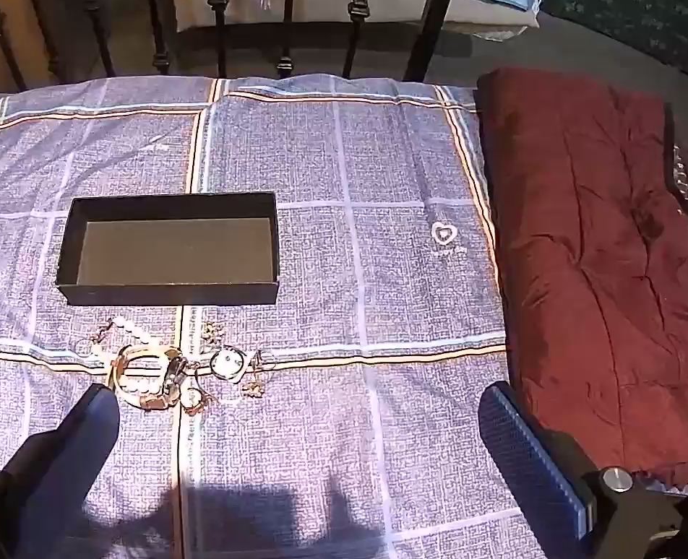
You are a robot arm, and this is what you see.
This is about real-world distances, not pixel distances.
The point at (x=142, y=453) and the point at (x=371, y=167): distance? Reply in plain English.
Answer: About 368 mm apart.
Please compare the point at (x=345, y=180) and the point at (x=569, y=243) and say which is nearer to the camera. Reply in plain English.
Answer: The point at (x=569, y=243) is nearer the lens.
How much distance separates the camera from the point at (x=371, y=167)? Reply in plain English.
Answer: 483 mm, roughly.
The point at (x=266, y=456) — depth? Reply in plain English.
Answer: The camera is 329 mm from the point at (x=266, y=456).
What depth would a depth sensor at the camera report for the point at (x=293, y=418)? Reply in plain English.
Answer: Around 347 mm.
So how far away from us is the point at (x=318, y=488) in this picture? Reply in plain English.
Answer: Somewhere near 322 mm.
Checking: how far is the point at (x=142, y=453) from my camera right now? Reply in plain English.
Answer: Looks like 311 mm.
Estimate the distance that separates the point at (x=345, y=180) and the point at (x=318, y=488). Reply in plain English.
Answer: 308 mm or so.
